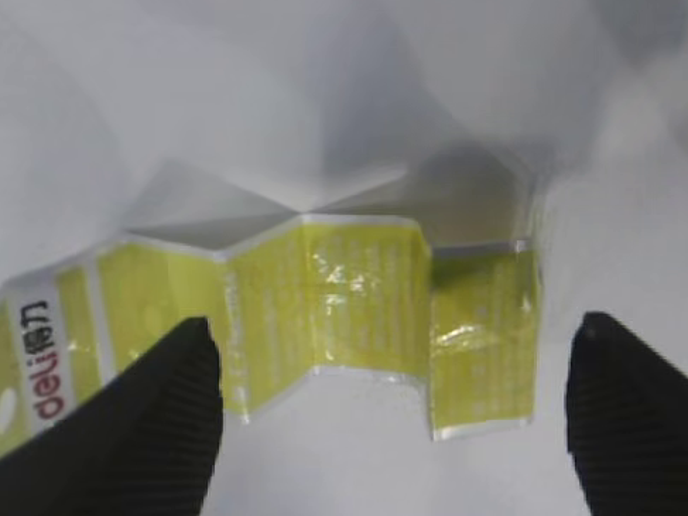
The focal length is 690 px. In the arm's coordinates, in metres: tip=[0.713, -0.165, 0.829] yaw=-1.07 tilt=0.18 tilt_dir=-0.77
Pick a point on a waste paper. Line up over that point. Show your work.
Waste paper: pixel (311, 296)
Spot straight below the gripper: (367, 263)
Error right in the image ≈ -0.012 m
Error up in the image ≈ -0.009 m
Image right, in the arm's axes = (cos(yaw), sin(yaw)) = (cos(-1.07), sin(-1.07)) = (0.480, -0.877)
Image up, in the arm's axes = (-sin(yaw), cos(yaw)) = (0.877, 0.480)
Move = error right · image right + error up · image up = -0.012 · (0.480, -0.877) + (-0.009) · (0.877, 0.480) = (-0.014, 0.006) m
New position = tip + move = (0.713, -0.165) + (-0.014, 0.006) = (0.699, -0.159) m
Length of the move = √((-0.014)² + 0.006²) = 0.015 m
Lined up to begin with (within 0.02 m)? 0.015 < 0.02, so yes
